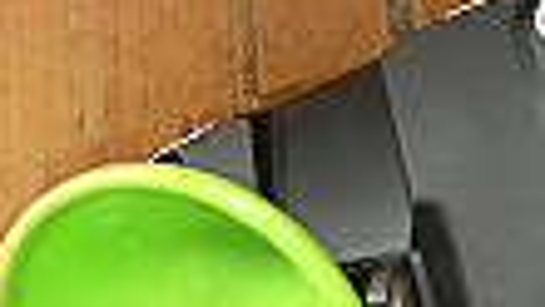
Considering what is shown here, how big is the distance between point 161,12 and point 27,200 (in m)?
0.646

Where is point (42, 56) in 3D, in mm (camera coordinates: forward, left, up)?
(1210, 601, 251)

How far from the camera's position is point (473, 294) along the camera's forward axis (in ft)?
1.285

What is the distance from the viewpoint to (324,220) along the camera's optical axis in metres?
0.555

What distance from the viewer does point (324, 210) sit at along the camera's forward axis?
0.558m

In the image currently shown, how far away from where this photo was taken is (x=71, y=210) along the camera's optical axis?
0.143m

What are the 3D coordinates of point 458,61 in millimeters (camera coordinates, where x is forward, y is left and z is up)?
(451, -187, 92)

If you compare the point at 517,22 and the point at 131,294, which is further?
the point at 517,22

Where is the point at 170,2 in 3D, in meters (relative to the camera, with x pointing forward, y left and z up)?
(1.052, 0.230, 0.343)

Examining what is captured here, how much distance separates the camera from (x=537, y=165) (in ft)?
1.297

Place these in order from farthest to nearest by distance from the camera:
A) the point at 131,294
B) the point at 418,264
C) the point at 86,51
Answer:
the point at 86,51
the point at 418,264
the point at 131,294

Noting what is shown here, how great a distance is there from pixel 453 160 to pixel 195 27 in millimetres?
728

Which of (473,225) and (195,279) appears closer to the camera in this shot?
(195,279)

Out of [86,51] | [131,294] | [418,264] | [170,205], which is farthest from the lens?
[86,51]

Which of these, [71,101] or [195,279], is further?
[71,101]

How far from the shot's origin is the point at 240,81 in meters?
0.944

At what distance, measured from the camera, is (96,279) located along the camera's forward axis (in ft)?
0.534

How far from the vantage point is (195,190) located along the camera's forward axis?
4.78 inches

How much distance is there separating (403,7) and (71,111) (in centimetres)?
84.4

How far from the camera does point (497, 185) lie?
1.339 feet

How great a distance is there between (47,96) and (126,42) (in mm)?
267

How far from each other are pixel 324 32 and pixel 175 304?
2.503 feet

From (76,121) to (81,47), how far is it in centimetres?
18.9
